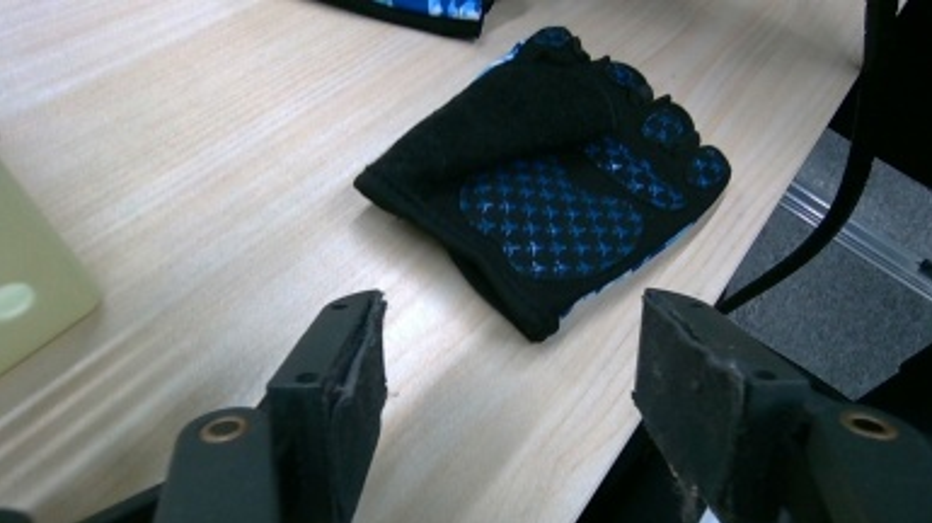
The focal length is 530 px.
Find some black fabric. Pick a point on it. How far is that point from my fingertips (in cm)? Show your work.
Where the fingertips would meet: at (516, 325), depth ≈ 11.4 cm
Black fabric: at (555, 175), depth ≈ 16.3 cm
Ahead = object depth - fingertip depth = 16.3 - 11.4 = 4.9 cm
Right of the fingertips ≈ 1.6 cm
Down from the fingertips ≈ -4.3 cm
Total distance = sqrt(ahead^2 + right^2 + down^2) = sqrt(4.9^2 + 1.6^2 + (-4.3)^2) = 6.7 cm
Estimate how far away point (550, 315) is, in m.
0.141
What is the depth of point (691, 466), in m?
0.083
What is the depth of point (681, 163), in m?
0.177
